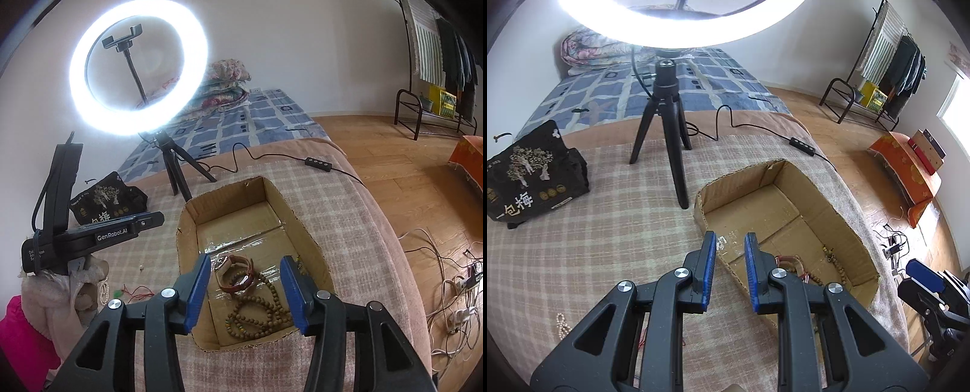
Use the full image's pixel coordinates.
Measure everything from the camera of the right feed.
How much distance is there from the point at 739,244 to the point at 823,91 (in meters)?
2.18

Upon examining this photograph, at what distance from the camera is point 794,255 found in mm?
254

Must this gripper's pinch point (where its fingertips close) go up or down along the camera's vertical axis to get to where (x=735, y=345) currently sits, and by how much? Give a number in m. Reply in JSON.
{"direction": "down", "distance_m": 0.153}

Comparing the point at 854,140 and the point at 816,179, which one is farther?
the point at 854,140

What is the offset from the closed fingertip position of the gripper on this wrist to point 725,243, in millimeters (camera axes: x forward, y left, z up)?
(112, 5, -36)

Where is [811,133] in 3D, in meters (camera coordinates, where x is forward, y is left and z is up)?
(1.180, -0.588, 0.403)

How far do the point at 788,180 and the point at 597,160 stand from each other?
0.35 m

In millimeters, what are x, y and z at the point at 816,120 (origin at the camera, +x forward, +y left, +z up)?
(1326, -710, 562)

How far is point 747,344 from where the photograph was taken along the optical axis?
0.17 meters

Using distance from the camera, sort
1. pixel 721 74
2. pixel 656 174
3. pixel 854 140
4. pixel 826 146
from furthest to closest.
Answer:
pixel 854 140 → pixel 826 146 → pixel 721 74 → pixel 656 174

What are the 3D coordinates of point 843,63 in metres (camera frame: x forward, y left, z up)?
(1.400, -1.271, 1.405)

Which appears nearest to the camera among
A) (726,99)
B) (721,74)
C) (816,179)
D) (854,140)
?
(816,179)

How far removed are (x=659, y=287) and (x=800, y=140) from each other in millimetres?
475

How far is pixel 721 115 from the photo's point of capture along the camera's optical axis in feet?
1.46

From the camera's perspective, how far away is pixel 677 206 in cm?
27.2

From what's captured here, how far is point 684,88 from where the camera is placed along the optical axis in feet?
1.78

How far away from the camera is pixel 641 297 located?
6.5cm

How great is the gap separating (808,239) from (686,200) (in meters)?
0.20

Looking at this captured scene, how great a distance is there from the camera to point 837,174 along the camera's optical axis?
403 millimetres

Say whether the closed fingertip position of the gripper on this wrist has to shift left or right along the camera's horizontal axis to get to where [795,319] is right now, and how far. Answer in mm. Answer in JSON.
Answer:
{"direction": "right", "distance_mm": 23}

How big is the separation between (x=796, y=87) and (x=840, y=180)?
168.2 cm

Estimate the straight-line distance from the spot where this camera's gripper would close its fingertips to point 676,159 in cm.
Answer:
14.8

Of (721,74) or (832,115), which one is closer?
(721,74)

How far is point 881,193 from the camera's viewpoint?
38.94 inches

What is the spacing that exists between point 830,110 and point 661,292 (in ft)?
6.89

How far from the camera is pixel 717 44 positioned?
0.15 meters

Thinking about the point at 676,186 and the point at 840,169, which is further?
the point at 840,169
